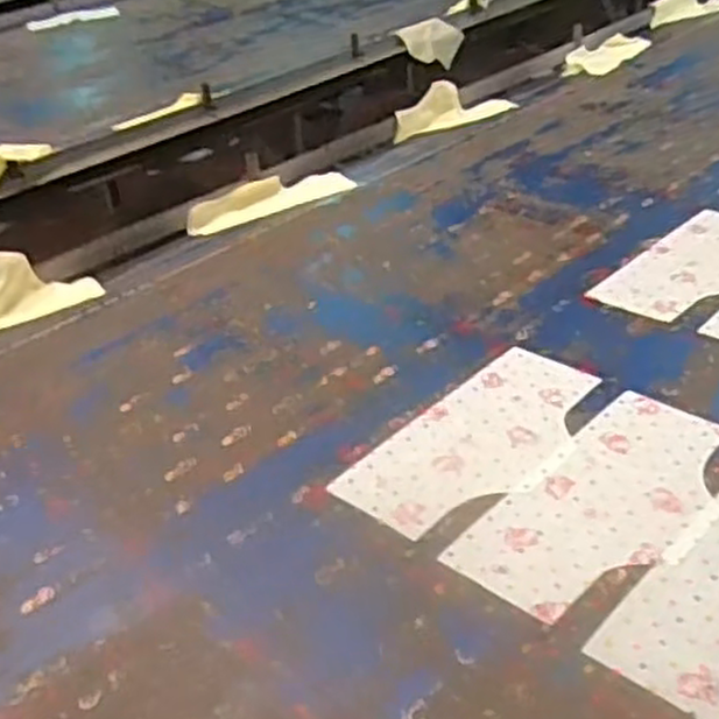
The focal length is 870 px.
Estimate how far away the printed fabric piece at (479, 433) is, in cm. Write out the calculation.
Endpoints: (378, 522), (583, 371)
Real size: about 27.0 cm
Size in the image = sqrt((583 - 378)^2 + (522 - 371)^2) = 255 px
Distance = focal length * real size / size in the image = 870 * 27.0 / 255 = 92.1 cm
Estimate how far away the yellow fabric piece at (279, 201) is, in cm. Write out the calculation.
Endpoints: (186, 231), (350, 178)
Real size: about 31.8 cm
Size in the image = sqrt((350 - 186)^2 + (231 - 178)^2) = 172 px
Distance = focal length * real size / size in the image = 870 * 31.8 / 172 = 160.8 cm
